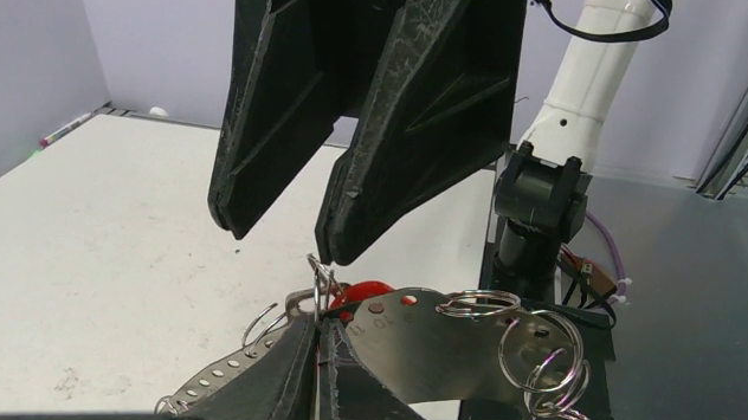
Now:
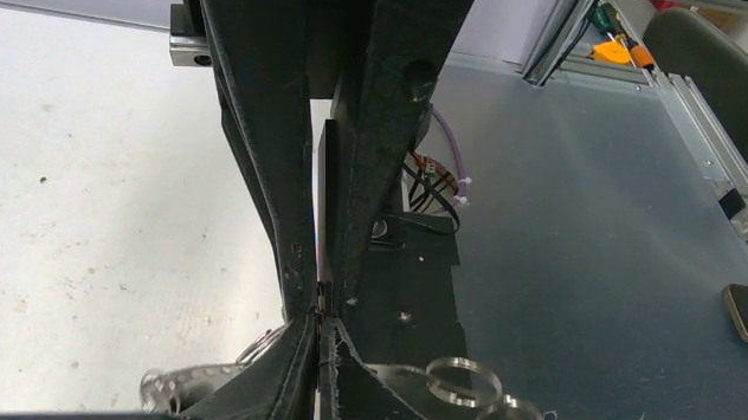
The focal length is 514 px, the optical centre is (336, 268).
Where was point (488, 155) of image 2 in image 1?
[653, 261]
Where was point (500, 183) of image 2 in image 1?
[666, 288]
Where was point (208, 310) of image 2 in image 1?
hidden
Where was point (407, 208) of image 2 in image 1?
[559, 302]
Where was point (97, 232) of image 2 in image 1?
[272, 294]
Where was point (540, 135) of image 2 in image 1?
[716, 246]
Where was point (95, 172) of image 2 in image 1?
[277, 249]
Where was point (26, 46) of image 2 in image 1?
hidden
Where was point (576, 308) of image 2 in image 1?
out of view
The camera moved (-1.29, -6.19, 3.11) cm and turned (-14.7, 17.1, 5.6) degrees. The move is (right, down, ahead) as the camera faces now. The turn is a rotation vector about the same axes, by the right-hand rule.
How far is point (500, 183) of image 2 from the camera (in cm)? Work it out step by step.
Match in image 1: (666, 288)
Lens distortion: small
Without the rotation = (666, 288) rotated by (14.7, -17.1, -5.6) degrees = (479, 137)
Disparity in y = 137 − 183 = -46 px
Pixels from centre = 137 − 268 = -131 px
Depth = (focal length × move down − pixels from centre × move ahead) / disparity = (514 × (-6.19) − (-131) × 3.11) / (-46) = (-3181.66 − (-407.41)) / (-46) = -2774.25 / (-46) = 60.3 cm
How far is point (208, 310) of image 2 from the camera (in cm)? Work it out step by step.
Match in image 1: hidden, so can't triangulate
Estimated depth ≈ 45.1 cm
